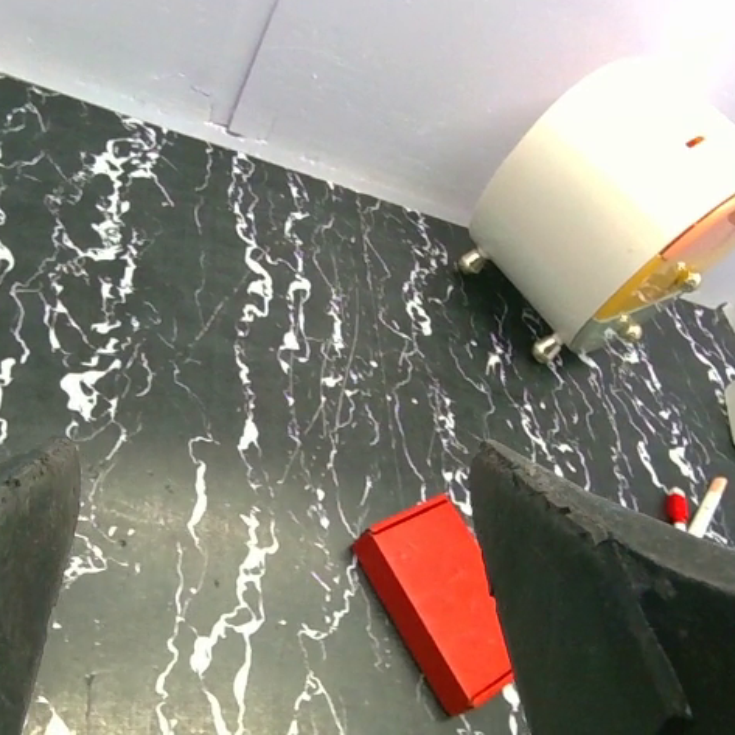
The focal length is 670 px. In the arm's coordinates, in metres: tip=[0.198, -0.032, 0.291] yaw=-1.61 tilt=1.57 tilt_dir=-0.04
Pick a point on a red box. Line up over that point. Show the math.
Red box: pixel (418, 552)
Going straight down, the gripper lands at: (71, 717)
Error right in the image ≈ 0.210 m
Error up in the image ≈ 0.117 m
Image right, in the arm's axes = (cos(yaw), sin(yaw)) = (cos(-1.61), sin(-1.61)) = (-0.039, -0.999)
Image up, in the arm's axes = (-sin(yaw), cos(yaw)) = (0.999, -0.039)
Move = error right * image right + error up * image up = 0.210 * (-0.039, -0.999) + 0.117 * (0.999, -0.039) = (0.109, -0.214) m
Goal = tip + move = (0.198, -0.032) + (0.109, -0.214) = (0.307, -0.246) m
Length of the move = sqrt(0.109^2 + (-0.214)^2) = 0.240 m
Already lined up (within 0.02 m)? 0.240 >= 0.02, so no
